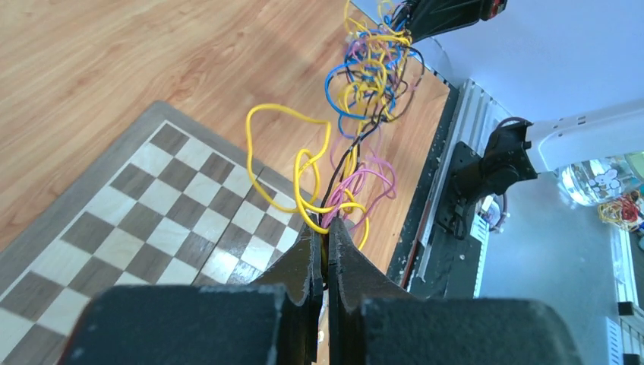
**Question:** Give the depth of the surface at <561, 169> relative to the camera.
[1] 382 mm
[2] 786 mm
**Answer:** 2

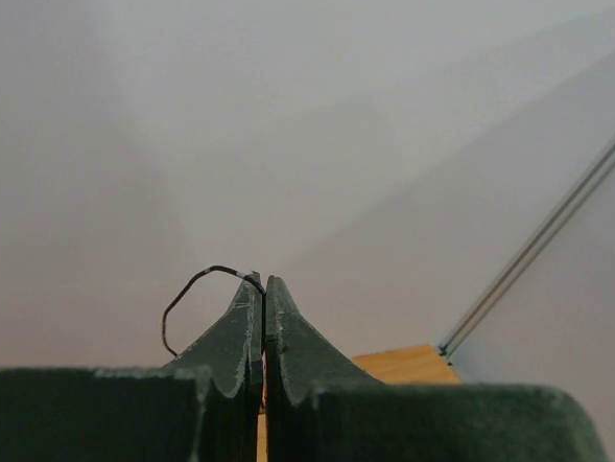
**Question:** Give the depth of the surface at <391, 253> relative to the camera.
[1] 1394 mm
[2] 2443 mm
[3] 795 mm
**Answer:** 3

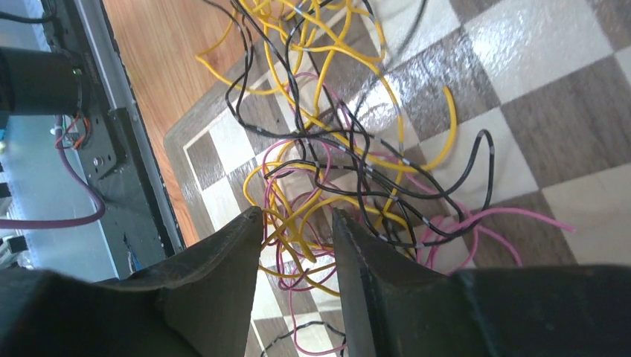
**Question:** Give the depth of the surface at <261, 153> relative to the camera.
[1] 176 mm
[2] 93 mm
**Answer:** 1

